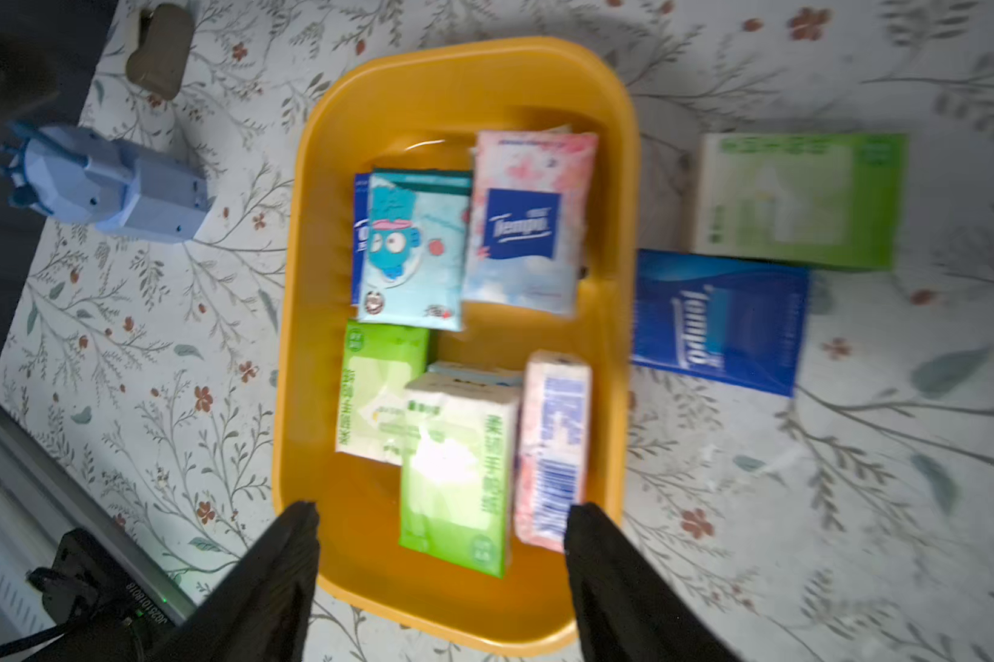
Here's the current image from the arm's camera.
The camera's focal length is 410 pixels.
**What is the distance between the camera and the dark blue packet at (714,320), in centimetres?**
18.2 cm

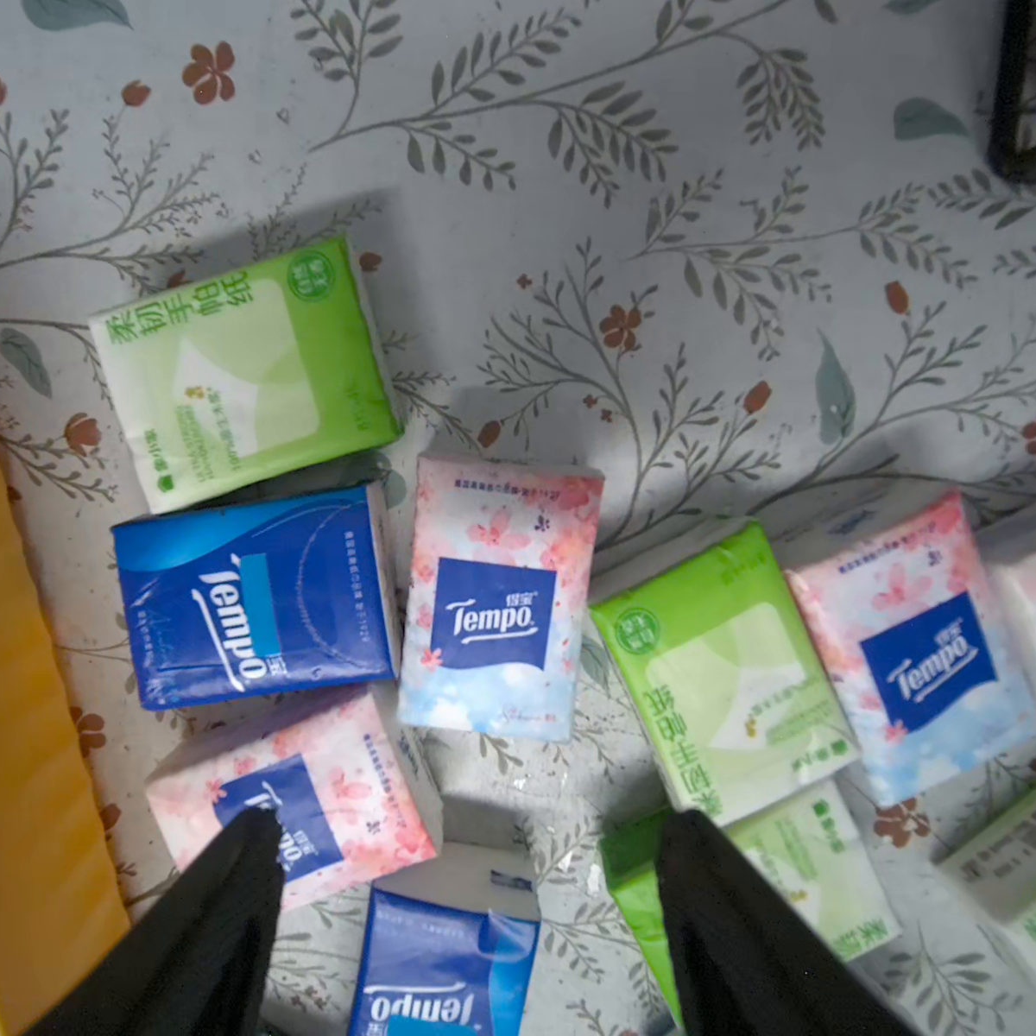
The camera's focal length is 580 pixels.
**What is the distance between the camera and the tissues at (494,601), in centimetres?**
16.6 cm

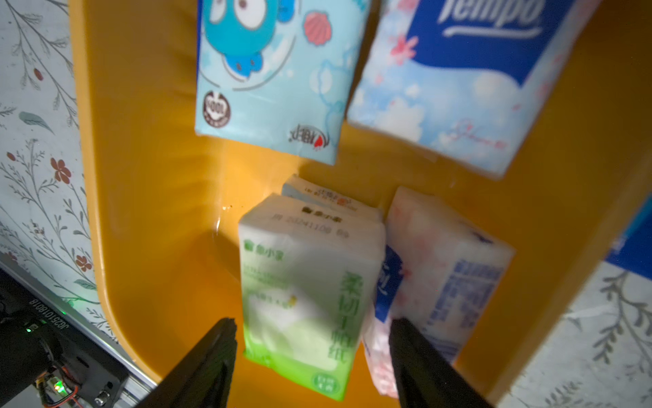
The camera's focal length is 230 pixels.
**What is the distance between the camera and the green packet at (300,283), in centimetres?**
8.7 cm

